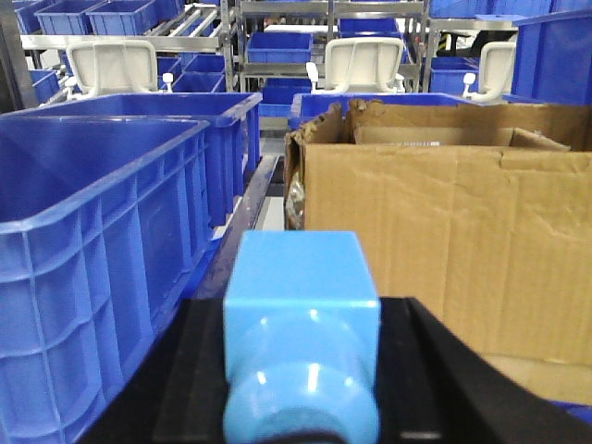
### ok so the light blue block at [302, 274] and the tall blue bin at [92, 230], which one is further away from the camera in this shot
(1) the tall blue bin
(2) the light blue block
1

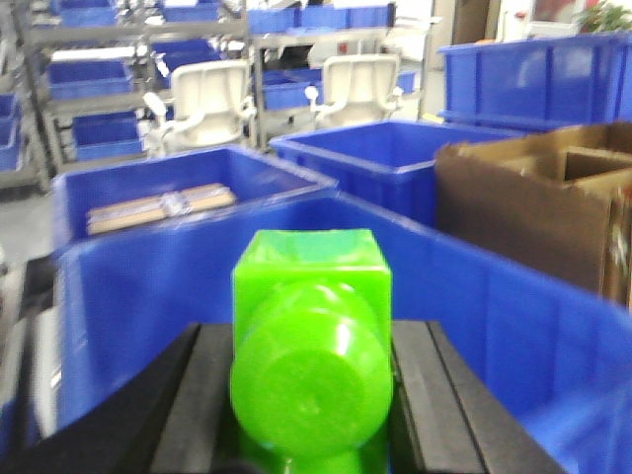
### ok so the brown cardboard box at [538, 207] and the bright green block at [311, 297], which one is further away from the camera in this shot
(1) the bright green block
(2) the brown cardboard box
2

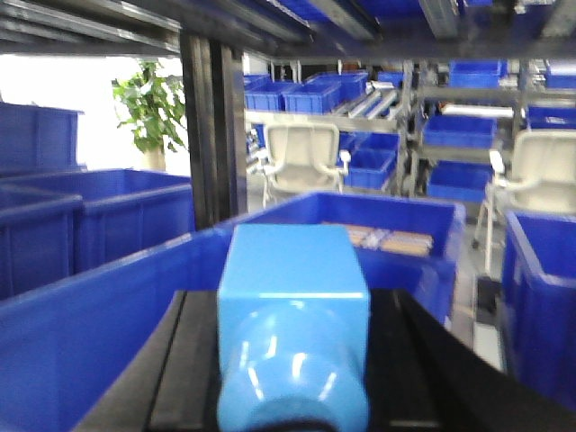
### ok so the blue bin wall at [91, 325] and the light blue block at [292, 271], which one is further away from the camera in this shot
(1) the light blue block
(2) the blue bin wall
2

